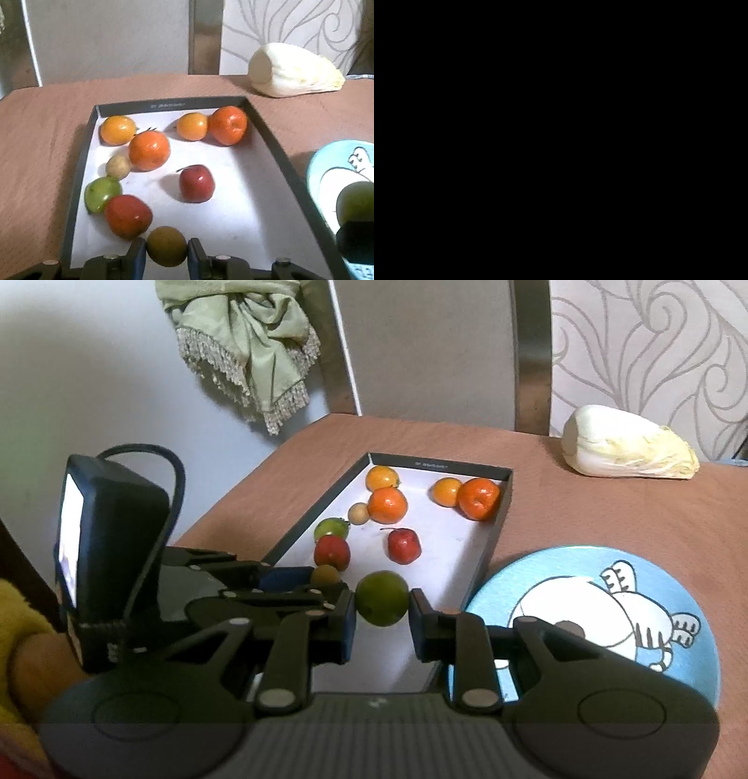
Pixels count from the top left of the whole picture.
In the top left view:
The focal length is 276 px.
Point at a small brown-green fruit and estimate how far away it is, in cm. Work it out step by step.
Position in the image: (166, 251)
Edges: (167, 226), (167, 267)
Size in pixels = 267 - 226 = 41 px
Real size ≈ 2.2 cm
Distance = focal length × real size / size in pixels = 276 × 2.2 / 41 = 14.8 cm
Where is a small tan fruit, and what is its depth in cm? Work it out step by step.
Position in the image: (117, 167)
Edges: (107, 162), (130, 171)
Size in pixels = √((130 - 107)² + (171 - 162)²) = 25 px
Real size ≈ 2.3 cm
Distance = focal length × real size / size in pixels = 276 × 2.3 / 25 = 25.4 cm
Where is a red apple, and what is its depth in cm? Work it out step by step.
Position in the image: (196, 183)
Edges: (193, 165), (200, 203)
Size in pixels = √((200 - 193)² + (203 - 165)²) = 39 px
Real size ≈ 3.2 cm
Distance = focal length × real size / size in pixels = 276 × 3.2 / 39 = 22.6 cm
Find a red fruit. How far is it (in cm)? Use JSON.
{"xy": [127, 215], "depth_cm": 19.1}
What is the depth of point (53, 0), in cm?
34.8
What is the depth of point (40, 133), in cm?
32.4
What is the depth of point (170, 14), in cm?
40.4
